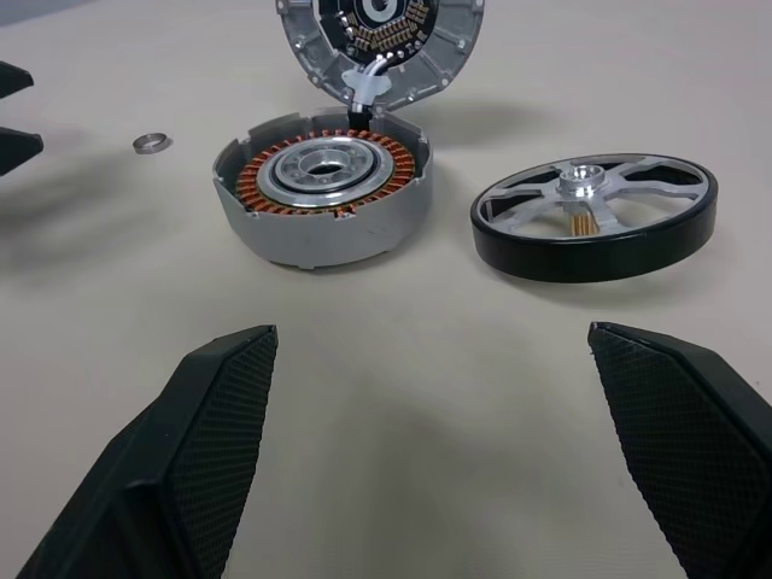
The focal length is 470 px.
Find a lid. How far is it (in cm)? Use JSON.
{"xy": [387, 53], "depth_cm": 21.6}
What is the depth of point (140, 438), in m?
0.060
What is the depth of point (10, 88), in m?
0.214
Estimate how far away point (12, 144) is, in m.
0.181
